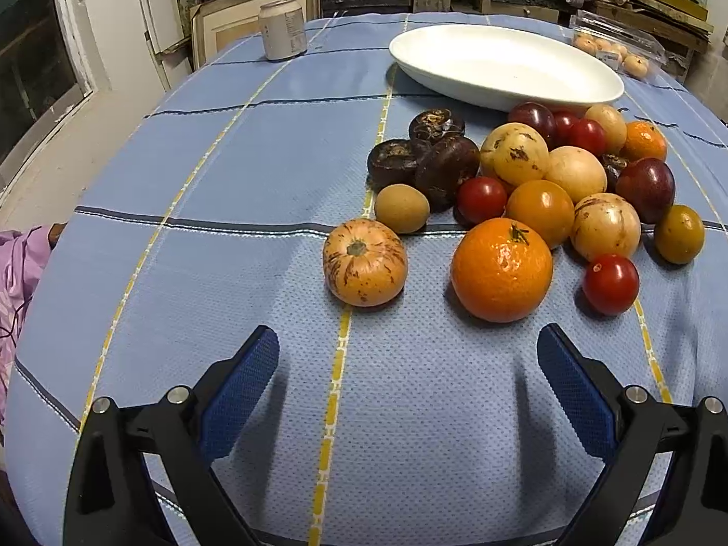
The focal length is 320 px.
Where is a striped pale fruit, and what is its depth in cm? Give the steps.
Pixel: (365, 256)
Edges: (365, 218), (365, 306)
Span in the image = 306 - 218 = 88 px
Physical span: about 3.9 cm
Distance = focal length * physical span / span in the image = 320 * 3.9 / 88 = 14.2 cm
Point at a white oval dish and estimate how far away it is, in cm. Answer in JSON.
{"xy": [489, 66], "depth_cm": 32.9}
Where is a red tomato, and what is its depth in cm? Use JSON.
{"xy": [610, 277], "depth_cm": 12.8}
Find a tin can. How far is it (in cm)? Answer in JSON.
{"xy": [281, 17], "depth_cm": 33.8}
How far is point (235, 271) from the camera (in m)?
0.164
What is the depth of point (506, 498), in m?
0.091
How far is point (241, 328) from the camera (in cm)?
14.1
